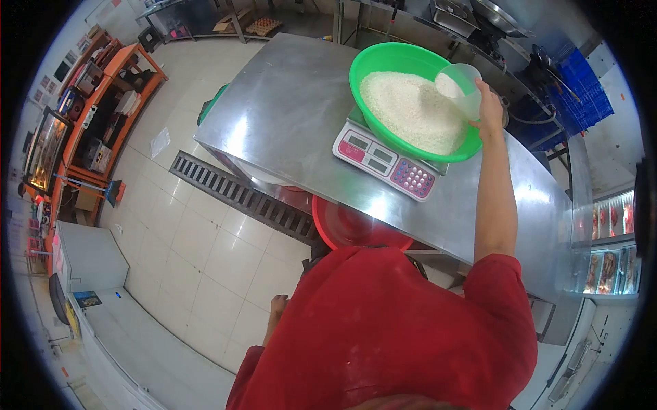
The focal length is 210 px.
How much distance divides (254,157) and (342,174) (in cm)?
28.8

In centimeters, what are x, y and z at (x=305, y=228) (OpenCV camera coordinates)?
(-16.4, 12.5, 146.3)

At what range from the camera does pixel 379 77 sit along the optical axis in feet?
1.531

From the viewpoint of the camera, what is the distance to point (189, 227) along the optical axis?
4.711 ft

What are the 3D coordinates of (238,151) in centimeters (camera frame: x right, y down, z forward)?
(-29.9, -19.7, 63.7)

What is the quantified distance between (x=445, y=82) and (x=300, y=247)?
1255 mm

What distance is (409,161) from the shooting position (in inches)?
21.94

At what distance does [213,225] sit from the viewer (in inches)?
56.03

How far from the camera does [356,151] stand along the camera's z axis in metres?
0.584

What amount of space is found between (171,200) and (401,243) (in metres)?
1.801

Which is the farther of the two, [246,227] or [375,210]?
[246,227]

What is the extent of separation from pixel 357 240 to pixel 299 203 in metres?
0.481

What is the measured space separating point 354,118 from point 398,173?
201 mm

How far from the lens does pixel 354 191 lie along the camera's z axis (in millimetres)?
633

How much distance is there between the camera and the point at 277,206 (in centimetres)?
147.0

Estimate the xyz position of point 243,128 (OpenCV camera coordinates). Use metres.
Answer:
(-0.299, -0.287, 0.656)

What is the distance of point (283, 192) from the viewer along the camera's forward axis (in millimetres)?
1363

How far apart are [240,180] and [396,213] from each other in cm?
124.9

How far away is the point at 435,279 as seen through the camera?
1.303 m

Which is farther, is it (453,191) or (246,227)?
(246,227)
